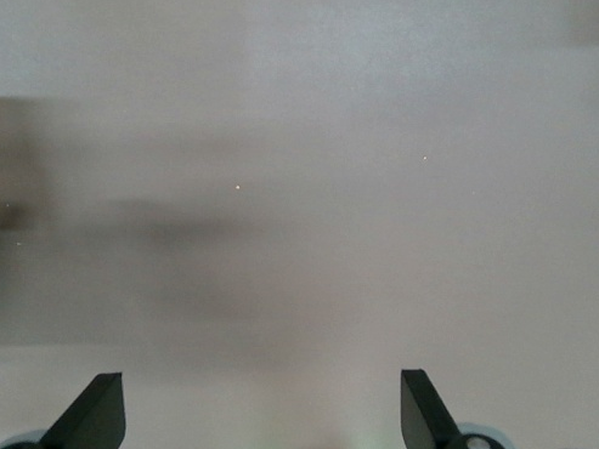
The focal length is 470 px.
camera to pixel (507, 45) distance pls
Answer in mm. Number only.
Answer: 571
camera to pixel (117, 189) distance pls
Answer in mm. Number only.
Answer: 622
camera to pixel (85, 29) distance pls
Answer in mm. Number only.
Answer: 562
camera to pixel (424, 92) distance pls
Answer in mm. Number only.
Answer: 587
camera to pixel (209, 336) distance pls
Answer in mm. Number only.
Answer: 689
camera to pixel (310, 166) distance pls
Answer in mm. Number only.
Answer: 615
